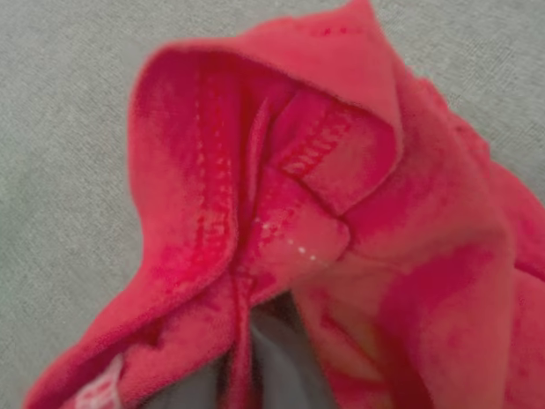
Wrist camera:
**Compute the norm of the vector from the surface at 35,157 to the surface at 527,94. Report lengths in centimeters. Number only.**
23.5

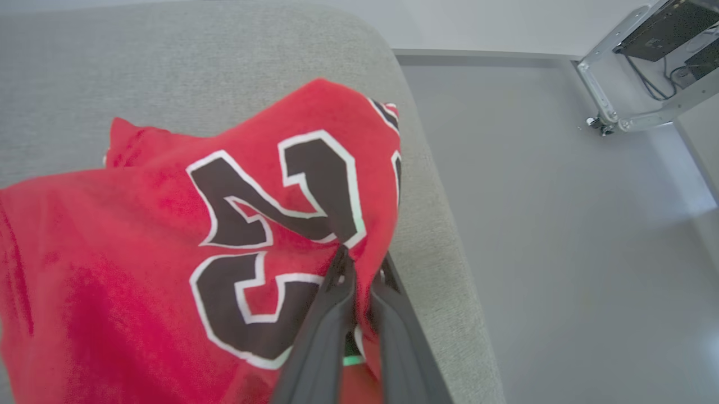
**Compute the norm of the vector from the surface at 169,106 to the surface at 127,69. Report lengths in centimeters. Number only.**
5.7

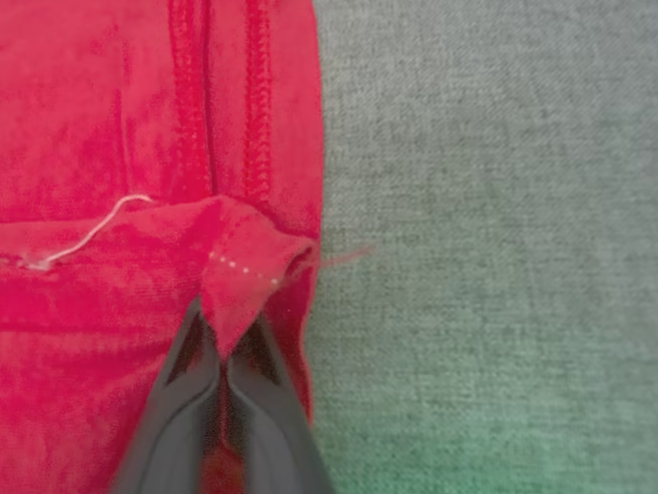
**Compute the norm of the vector from the surface at 304,275 to the surface at 1,158. Report lengths in centimeters. Number only.**
8.0

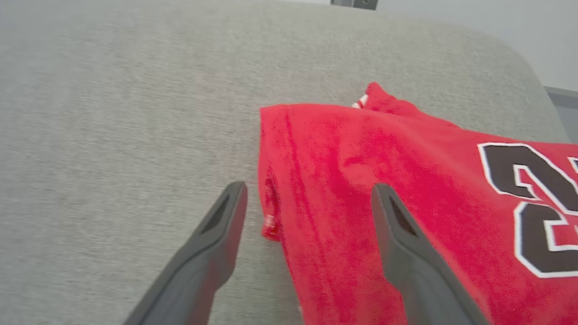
**Compute the norm of the vector from the folded red garment @ 446,197 to the surface at 39,229. Report lengths in centimeters. Number only.**
23.4

